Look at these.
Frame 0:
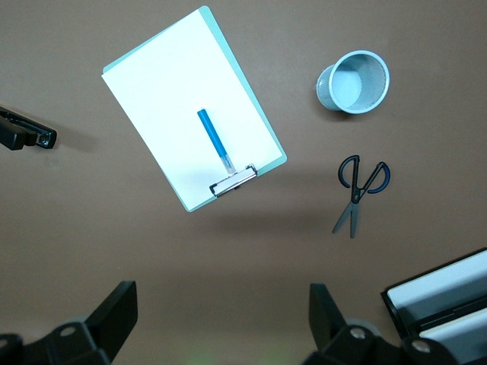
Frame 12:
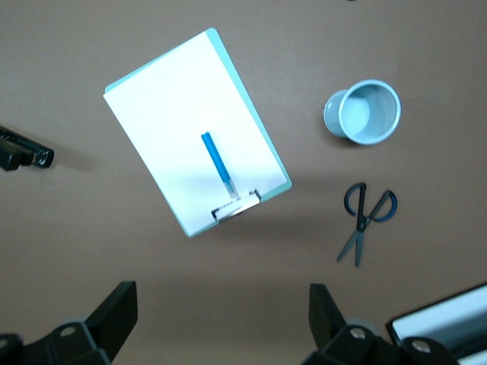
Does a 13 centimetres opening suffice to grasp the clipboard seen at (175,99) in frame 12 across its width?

no

